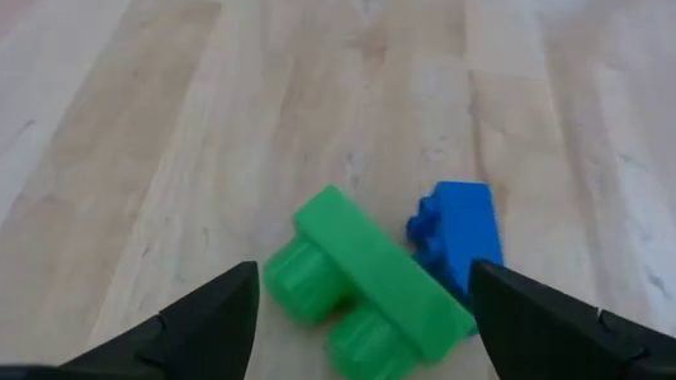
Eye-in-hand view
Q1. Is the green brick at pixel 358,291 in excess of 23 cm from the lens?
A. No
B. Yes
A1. A

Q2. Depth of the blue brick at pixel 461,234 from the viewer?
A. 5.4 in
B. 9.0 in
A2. A

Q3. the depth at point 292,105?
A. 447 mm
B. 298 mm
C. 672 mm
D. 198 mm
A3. D

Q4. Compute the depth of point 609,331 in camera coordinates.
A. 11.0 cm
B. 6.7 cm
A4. B

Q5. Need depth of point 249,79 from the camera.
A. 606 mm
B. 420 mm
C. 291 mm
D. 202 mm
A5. D

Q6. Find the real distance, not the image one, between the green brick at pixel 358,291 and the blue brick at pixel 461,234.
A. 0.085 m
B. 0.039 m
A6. B

